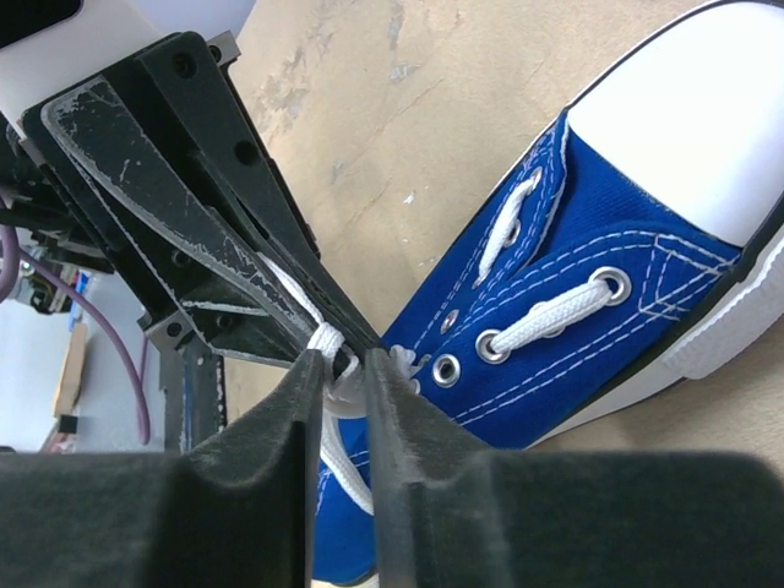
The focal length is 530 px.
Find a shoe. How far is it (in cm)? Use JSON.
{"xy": [652, 235], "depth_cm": 12.3}
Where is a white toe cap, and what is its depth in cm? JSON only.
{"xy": [702, 113], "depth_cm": 12.3}
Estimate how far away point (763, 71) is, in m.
0.115
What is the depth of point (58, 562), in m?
0.031
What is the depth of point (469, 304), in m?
0.166
